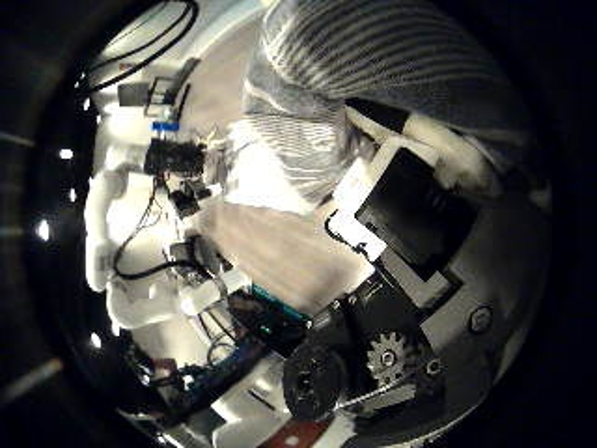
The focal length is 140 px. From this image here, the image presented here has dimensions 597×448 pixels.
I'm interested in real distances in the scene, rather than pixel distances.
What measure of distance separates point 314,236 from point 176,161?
1.291 ft

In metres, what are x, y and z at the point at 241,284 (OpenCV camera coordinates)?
(-0.244, 0.302, 0.603)

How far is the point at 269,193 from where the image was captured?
1.067 feet

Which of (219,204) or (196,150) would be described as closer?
(196,150)

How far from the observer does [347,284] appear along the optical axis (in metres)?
0.278

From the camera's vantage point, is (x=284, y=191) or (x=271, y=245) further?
(x=271, y=245)

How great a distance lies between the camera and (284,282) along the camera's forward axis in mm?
382

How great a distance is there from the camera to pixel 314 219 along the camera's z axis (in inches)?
11.63

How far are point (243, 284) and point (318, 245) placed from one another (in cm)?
49.4

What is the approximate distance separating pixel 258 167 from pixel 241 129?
0.142m

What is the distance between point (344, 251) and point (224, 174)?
1.362 feet

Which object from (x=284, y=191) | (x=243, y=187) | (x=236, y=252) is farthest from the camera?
(x=236, y=252)

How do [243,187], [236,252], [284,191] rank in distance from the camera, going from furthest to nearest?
[236,252]
[243,187]
[284,191]

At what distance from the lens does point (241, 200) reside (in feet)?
1.257

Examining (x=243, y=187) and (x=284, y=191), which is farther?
(x=243, y=187)

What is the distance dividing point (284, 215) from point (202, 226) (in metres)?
0.538

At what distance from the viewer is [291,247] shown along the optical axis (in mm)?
342

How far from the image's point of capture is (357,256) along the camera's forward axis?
0.846 ft

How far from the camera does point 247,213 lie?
413 mm

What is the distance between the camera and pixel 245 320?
0.538 m

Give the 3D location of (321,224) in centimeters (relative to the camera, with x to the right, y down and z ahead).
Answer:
(5.8, 0.9, 28.8)

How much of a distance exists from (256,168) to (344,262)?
30.0 centimetres

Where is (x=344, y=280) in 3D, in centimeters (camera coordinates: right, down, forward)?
(11.0, 13.2, 28.2)
